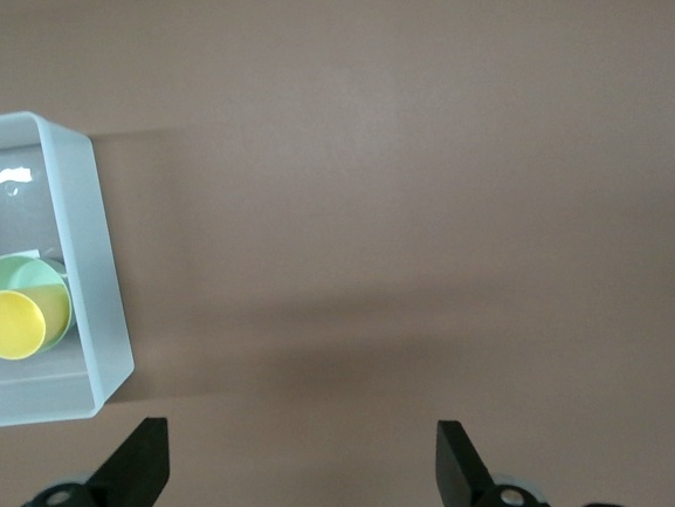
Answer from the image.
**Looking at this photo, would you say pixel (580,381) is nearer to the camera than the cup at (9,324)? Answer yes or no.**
no

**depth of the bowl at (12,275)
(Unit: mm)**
543

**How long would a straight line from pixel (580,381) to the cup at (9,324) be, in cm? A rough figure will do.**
67

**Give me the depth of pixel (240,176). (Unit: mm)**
545

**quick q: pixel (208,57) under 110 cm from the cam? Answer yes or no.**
yes

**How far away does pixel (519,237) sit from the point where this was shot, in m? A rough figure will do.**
0.55

